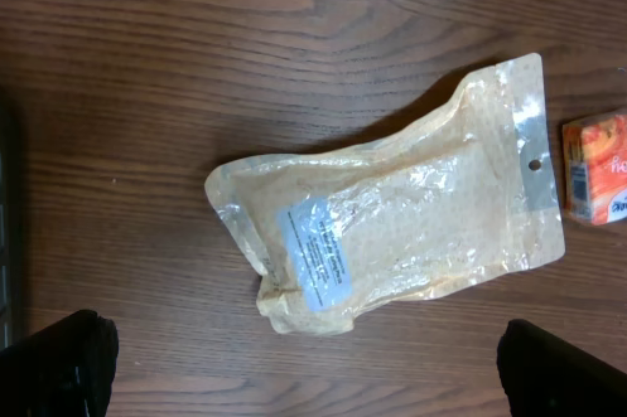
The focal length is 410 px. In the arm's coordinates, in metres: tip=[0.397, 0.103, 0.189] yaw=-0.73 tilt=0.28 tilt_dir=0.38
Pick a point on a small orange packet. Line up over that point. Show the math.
Small orange packet: at (608, 140)
Where the gripper would land: (267, 190)
Offset right in the image ≈ 0.235 m
Offset up in the image ≈ 0.032 m
Image right, in the arm's axes = (cos(yaw), sin(yaw)) = (cos(-0.73), sin(-0.73)) = (0.745, -0.667)
Image up, in the arm's axes = (-sin(yaw), cos(yaw)) = (0.667, 0.745)
Move = offset right · image right + offset up · image up = 0.235 · (0.745, -0.667) + 0.032 · (0.667, 0.745) = (0.196, -0.133) m
New position = tip + move = (0.397, 0.103) + (0.196, -0.133) = (0.593, -0.030) m
Length of the move = √(0.196² + (-0.133)²) = 0.237 m
Lined up before moving (within 0.02 m)? 0.237 ≥ 0.02, so no
